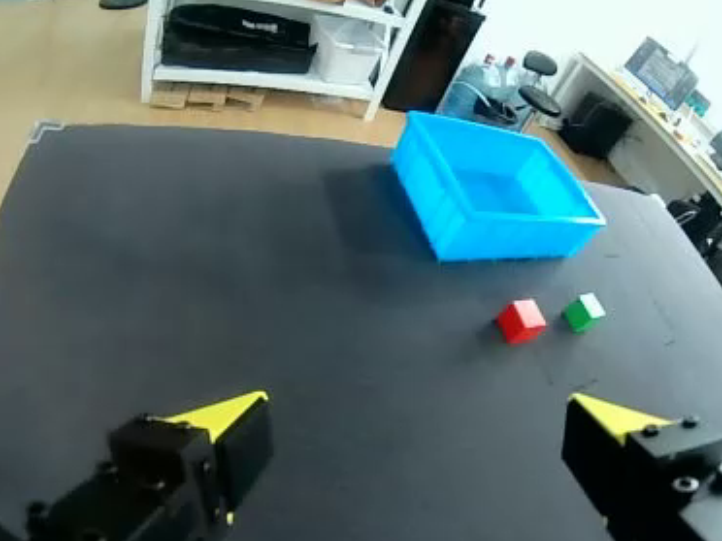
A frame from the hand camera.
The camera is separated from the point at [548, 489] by 27 cm.
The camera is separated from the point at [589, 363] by 37 cm.
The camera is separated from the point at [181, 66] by 151 cm.
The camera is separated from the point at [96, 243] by 28 cm.
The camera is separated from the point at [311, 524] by 22 cm.
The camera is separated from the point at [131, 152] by 36 cm.
